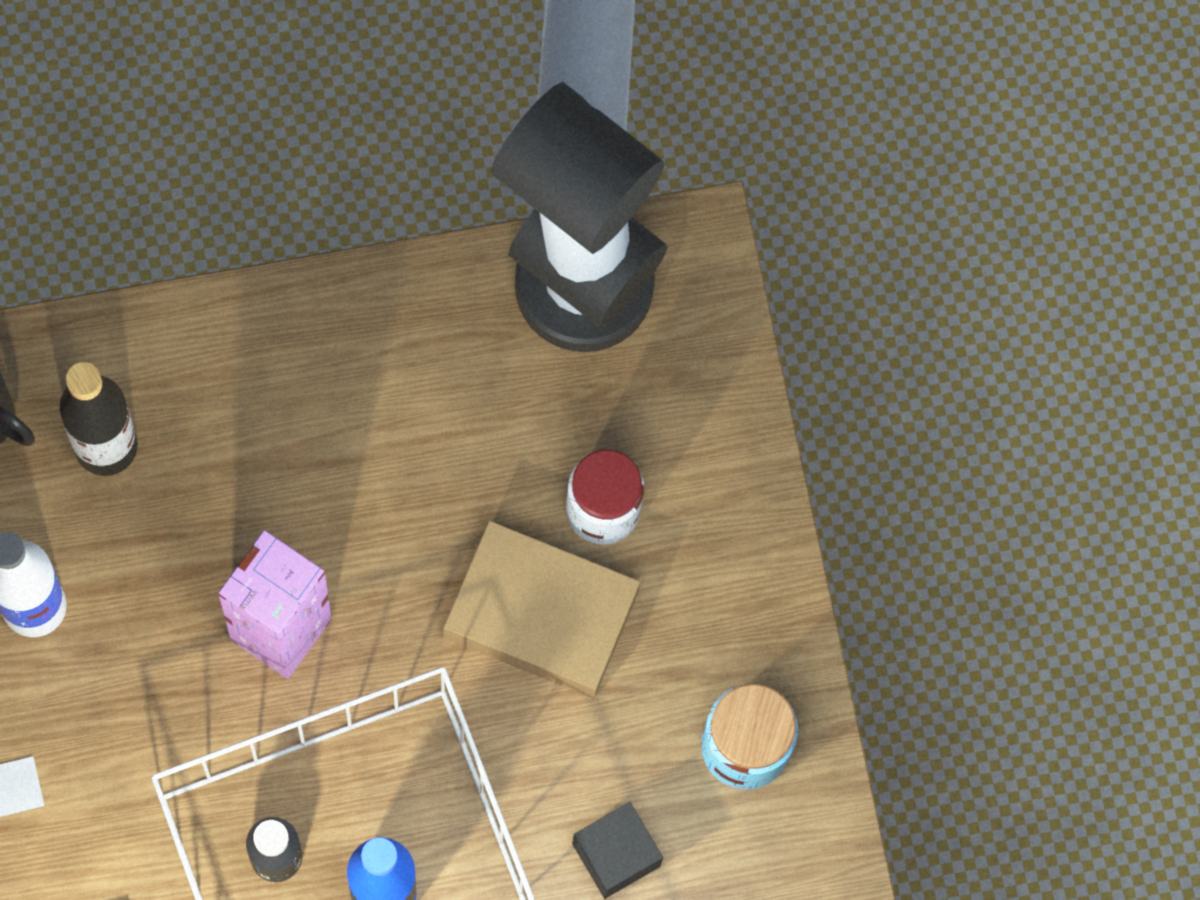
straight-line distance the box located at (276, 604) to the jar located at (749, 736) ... 0.4 m
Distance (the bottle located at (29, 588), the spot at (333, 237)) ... 1.2 m
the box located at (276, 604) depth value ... 3.4 m
